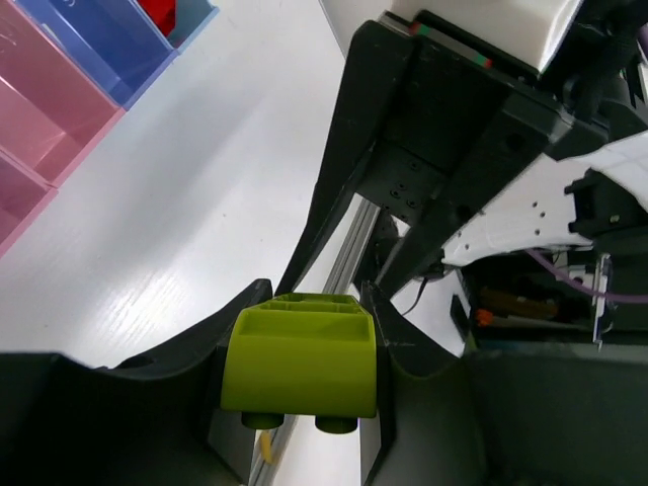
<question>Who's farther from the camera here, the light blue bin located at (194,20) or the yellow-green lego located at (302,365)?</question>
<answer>The light blue bin</answer>
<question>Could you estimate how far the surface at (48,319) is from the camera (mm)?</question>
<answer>283 millimeters</answer>
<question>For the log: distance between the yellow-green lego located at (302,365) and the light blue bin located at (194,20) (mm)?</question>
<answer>357 millimeters</answer>
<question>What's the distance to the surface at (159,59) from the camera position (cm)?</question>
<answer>30.3 centimeters</answer>
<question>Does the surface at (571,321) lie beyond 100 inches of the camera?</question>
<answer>Yes</answer>
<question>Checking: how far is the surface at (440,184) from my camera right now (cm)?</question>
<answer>18.3 centimeters</answer>
